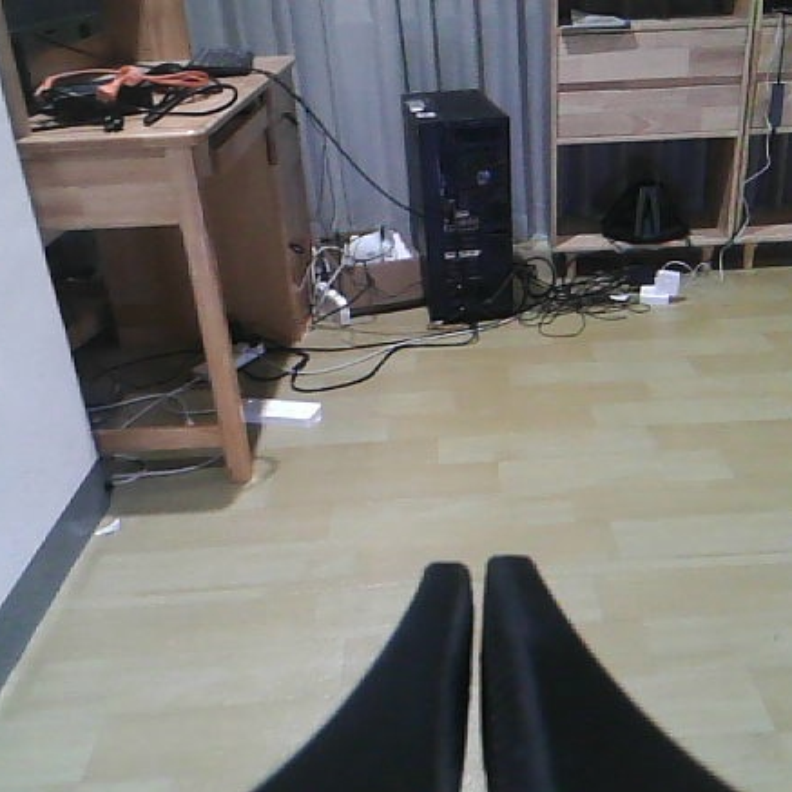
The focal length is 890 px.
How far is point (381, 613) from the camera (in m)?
1.510
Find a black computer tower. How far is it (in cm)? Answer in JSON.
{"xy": [457, 202], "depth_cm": 249.6}
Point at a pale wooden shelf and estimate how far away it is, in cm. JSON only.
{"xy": [662, 109], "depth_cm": 270.0}
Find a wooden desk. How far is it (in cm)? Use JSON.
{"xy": [145, 153], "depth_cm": 161.0}
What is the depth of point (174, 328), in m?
2.547
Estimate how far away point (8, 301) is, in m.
1.470
